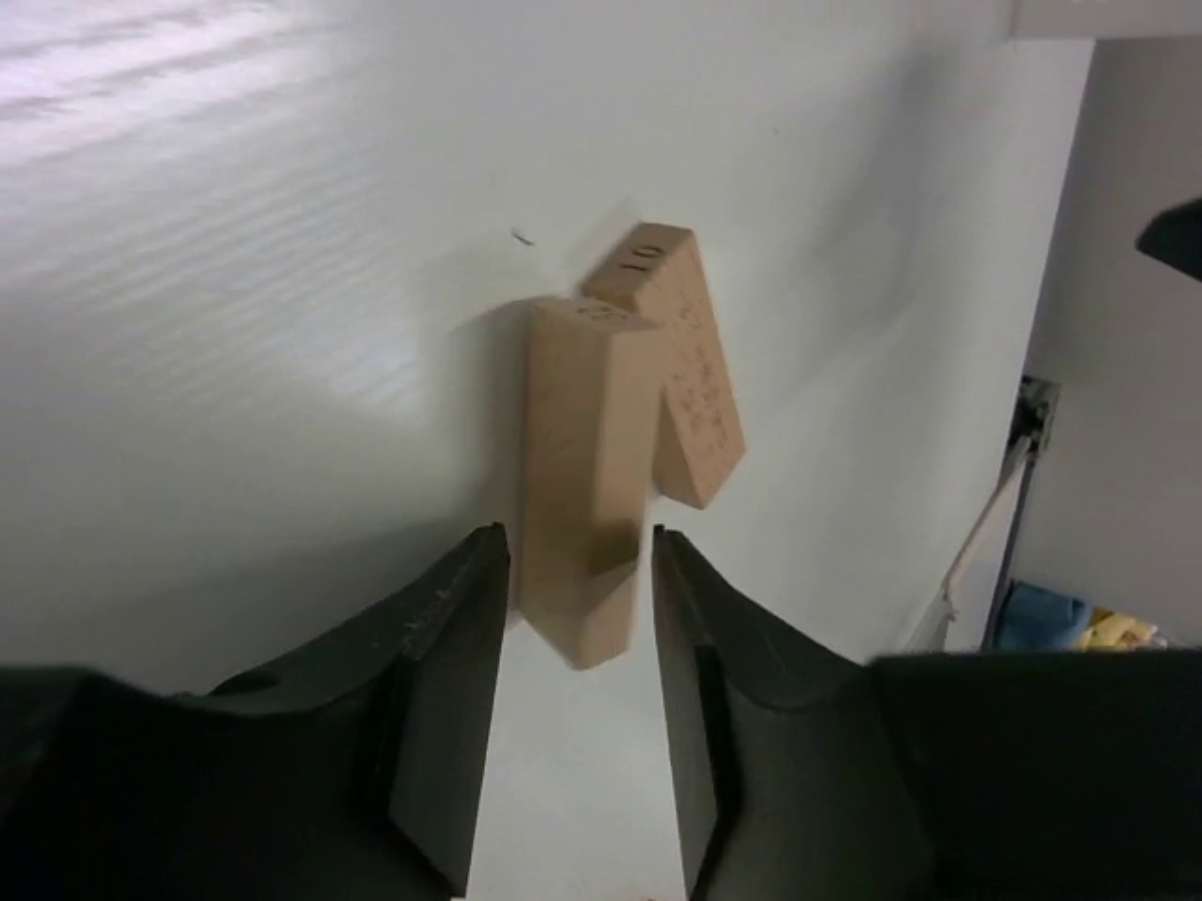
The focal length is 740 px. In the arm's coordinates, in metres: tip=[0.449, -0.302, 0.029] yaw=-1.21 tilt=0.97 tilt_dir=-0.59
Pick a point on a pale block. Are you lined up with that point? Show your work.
Pale block: at (564, 413)
Spot straight below the gripper: (573, 542)
Offset right in the image ≈ 0.003 m
Offset up in the image ≈ 0.026 m
Image right, in the arm's axes = (cos(yaw), sin(yaw)) = (cos(-1.21), sin(-1.21)) = (0.353, -0.936)
Image up, in the arm's axes = (-sin(yaw), cos(yaw)) = (0.936, 0.353)
Move = offset right * image right + offset up * image up = 0.003 * (0.353, -0.936) + 0.026 * (0.936, 0.353) = (0.025, 0.006) m
New position = tip + move = (0.449, -0.302) + (0.025, 0.006) = (0.474, -0.296) m
Length of the move = sqrt(0.025^2 + 0.006^2) = 0.026 m
Lined up (within 0.02 m)? 0.026 >= 0.02, so no
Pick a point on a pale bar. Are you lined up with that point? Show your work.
Pale bar: at (686, 376)
Spot straight below the gripper: (573, 542)
Offset right in the image ≈ 0.043 m
Offset up in the image ≈ 0.024 m
Image right, in the arm's axes = (cos(yaw), sin(yaw)) = (cos(-1.21), sin(-1.21)) = (0.353, -0.936)
Image up, in the arm's axes = (-sin(yaw), cos(yaw)) = (0.936, 0.353)
Move = offset right * image right + offset up * image up = 0.043 * (0.353, -0.936) + 0.024 * (0.936, 0.353) = (0.038, -0.032) m
New position = tip + move = (0.449, -0.302) + (0.038, -0.032) = (0.487, -0.334) m
Length of the move = sqrt(0.038^2 + (-0.032)^2) = 0.050 m
Lined up (within 0.02 m)? 0.050 >= 0.02, so no
